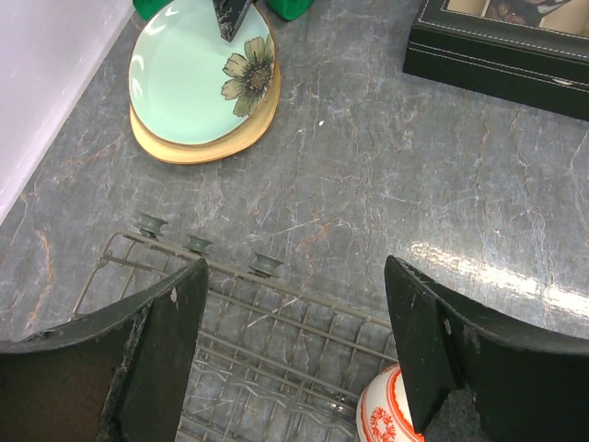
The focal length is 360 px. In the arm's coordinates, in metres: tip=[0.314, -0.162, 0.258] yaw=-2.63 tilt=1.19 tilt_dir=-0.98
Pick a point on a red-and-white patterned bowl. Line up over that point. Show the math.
Red-and-white patterned bowl: at (383, 419)
Going straight down, the gripper lands at: (345, 308)
Gap right in the picture ≈ 0.032 m
Gap up in the picture ≈ -0.088 m
Picture right, in the arm's axes = (cos(yaw), sin(yaw)) = (cos(-2.63), sin(-2.63)) = (-0.872, -0.490)
Picture up, in the arm's axes = (-sin(yaw), cos(yaw)) = (0.490, -0.872)
Move = gap right * picture right + gap up * picture up = 0.032 * (-0.872, -0.490) + (-0.088) * (0.490, -0.872) = (-0.071, 0.061) m
Goal = tip + move = (0.314, -0.162) + (-0.071, 0.061) = (0.243, -0.101) m
Length of the move = sqrt((-0.071)^2 + 0.061^2) = 0.094 m
Lined up before the move (within 0.02 m)? 0.094 >= 0.02, so no
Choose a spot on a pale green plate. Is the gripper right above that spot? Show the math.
Pale green plate: at (197, 85)
Going straight down, the gripper lands at: (345, 308)
Gap right in the picture ≈ -0.170 m
Gap up in the picture ≈ 0.273 m
Picture right, in the arm's axes = (cos(yaw), sin(yaw)) = (cos(-2.63), sin(-2.63)) = (-0.872, -0.490)
Picture up, in the arm's axes = (-sin(yaw), cos(yaw)) = (0.490, -0.872)
Move = gap right * picture right + gap up * picture up = -0.170 * (-0.872, -0.490) + 0.273 * (0.490, -0.872) = (0.282, -0.155) m
Goal = tip + move = (0.314, -0.162) + (0.282, -0.155) = (0.596, -0.317) m
Length of the move = sqrt(0.282^2 + (-0.155)^2) = 0.322 m
Lined up (within 0.02 m)? 0.322 >= 0.02, so no
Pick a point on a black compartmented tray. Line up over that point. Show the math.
Black compartmented tray: at (520, 51)
Going straight down, the gripper lands at: (345, 308)
Gap right in the picture ≈ 0.188 m
Gap up in the picture ≈ 0.239 m
Picture right, in the arm's axes = (cos(yaw), sin(yaw)) = (cos(-2.63), sin(-2.63)) = (-0.872, -0.490)
Picture up, in the arm's axes = (-sin(yaw), cos(yaw)) = (0.490, -0.872)
Move = gap right * picture right + gap up * picture up = 0.188 * (-0.872, -0.490) + 0.239 * (0.490, -0.872) = (-0.047, -0.301) m
Goal = tip + move = (0.314, -0.162) + (-0.047, -0.301) = (0.267, -0.463) m
Length of the move = sqrt((-0.047)^2 + (-0.301)^2) = 0.305 m
Lined up before the move (within 0.02 m)? 0.305 >= 0.02, so no
